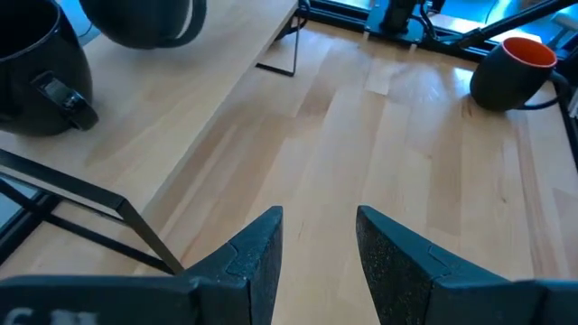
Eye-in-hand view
1. For the fingers to point straight at the handle at (77, 111), how much horizontal and vertical travel is needed? Measure in meters. Tell me briefly.
Shift 0.180 metres left and 0.018 metres up.
2. Given the gripper's current pointing direction, how far ahead of the fingertips is the handle at (77, 111)? Measure in meters. Tell me briefly.
About 0.133 metres along the axis.
